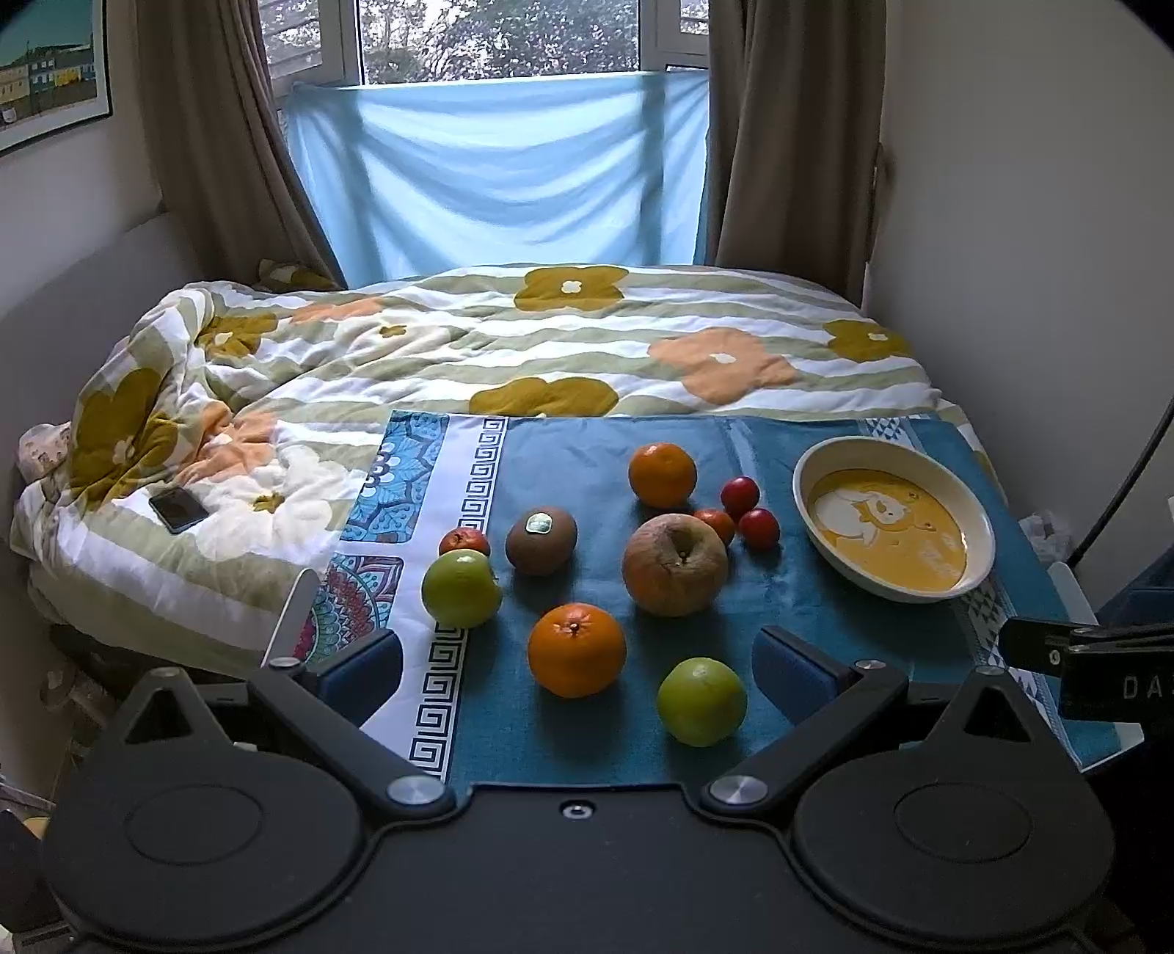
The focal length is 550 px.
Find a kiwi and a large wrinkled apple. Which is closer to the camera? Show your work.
Kiwi: at (544, 538), depth ≈ 39.7 cm
Large wrinkled apple: at (674, 568), depth ≈ 34.7 cm
Depths: 34.7 < 39.7
Closer: large wrinkled apple
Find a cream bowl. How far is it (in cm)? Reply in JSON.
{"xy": [833, 455], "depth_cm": 48.1}
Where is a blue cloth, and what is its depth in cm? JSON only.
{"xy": [422, 177], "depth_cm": 142.1}
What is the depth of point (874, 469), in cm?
48.7
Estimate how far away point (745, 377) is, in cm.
98.3
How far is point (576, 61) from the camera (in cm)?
122.6
